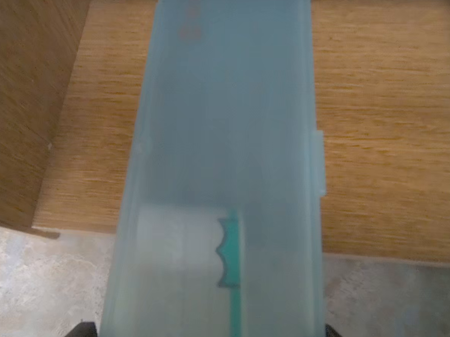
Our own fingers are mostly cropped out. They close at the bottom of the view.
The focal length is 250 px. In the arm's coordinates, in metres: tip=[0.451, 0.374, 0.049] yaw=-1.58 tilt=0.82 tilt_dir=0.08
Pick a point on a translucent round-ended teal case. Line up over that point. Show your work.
Translucent round-ended teal case: pixel (227, 106)
Where the gripper would land: (205, 330)
Offset right in the picture ≈ 0.011 m
Offset up in the picture ≈ 0.084 m
Picture right, in the arm's axes = (cos(yaw), sin(yaw)) = (cos(-1.58), sin(-1.58)) = (-0.009, -1.000)
Picture up, in the arm's axes = (-sin(yaw), cos(yaw)) = (1.000, -0.009)
Move = offset right × picture right + offset up × picture up = 0.011 × (-0.009, -1.000) + 0.084 × (1.000, -0.009) = (0.084, -0.012) m
Goal = tip + move = (0.451, 0.374) + (0.084, -0.012) = (0.535, 0.362) m
Distance to move = √(0.084² + (-0.012)²) = 0.085 m
Lined up already (within 0.02 m)? 0.085 ≥ 0.02, so no
